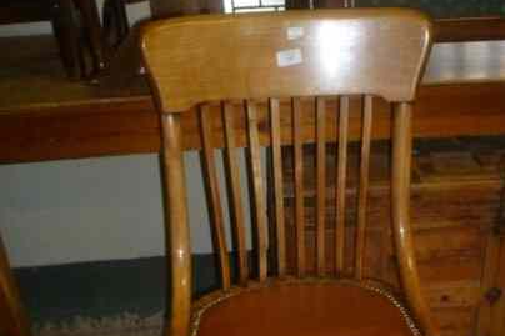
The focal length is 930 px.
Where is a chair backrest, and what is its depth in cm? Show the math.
Location: (296, 131)
Endpoints: (286, 274), (291, 11)
Size in pixels = sqrt((291 - 286)^2 + (274 - 11)^2) = 263 px
True size: about 42.5 cm
Distance from the camera = focal length * true size / size in pixels = 930 * 42.5 / 263 = 150.3 cm
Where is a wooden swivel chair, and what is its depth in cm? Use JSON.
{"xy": [281, 309], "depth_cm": 152.7}
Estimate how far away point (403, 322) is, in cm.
148.2
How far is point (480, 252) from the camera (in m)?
1.934
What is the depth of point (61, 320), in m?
2.471
